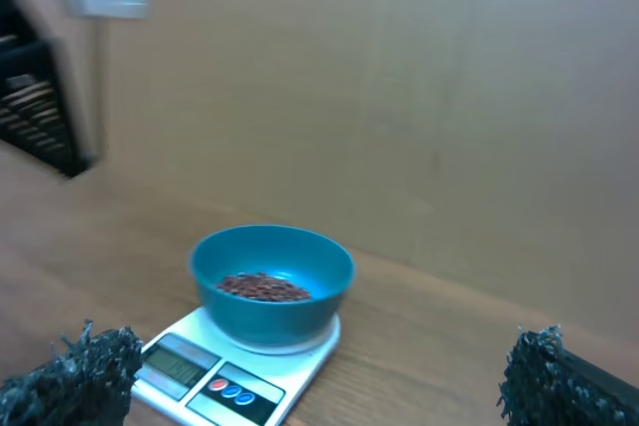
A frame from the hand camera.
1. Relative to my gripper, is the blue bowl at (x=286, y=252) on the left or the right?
left
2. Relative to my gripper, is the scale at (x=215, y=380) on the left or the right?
left
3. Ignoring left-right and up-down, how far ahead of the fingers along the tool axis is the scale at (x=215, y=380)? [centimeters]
approx. 17.6 cm
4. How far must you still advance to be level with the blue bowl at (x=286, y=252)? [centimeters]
approx. 34.1 cm
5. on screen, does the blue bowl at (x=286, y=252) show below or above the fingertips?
above
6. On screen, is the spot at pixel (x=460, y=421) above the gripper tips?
no
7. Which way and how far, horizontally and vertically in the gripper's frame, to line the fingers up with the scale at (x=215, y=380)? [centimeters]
left 10.1 cm, down 20.9 cm
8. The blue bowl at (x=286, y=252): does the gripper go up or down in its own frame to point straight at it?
down
